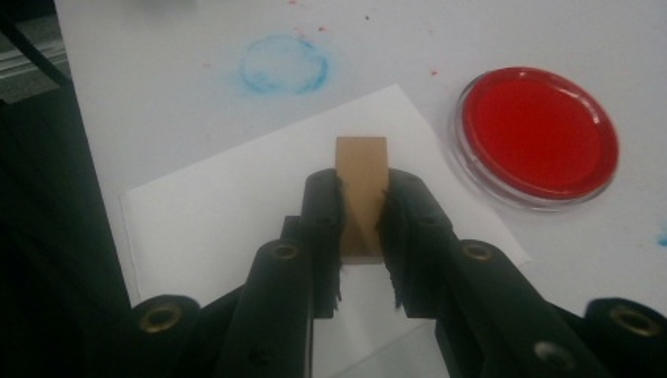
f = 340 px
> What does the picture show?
It shows a dark gripper grasping a tan block over white paper, with a round red dish nearby on a white table.
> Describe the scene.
A black robotic gripper is holding a small tan block above a sheet of white paper on a white table. A round, clear-rimmed container with a red surface sits to the right. A faint blue ring-shaped stain and a few red specks mark the tabletop.
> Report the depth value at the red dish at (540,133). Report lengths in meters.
0.166
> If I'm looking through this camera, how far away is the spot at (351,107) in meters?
0.182
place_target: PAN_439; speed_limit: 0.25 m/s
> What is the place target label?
The place target label is PAN_439.
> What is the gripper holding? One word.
Block
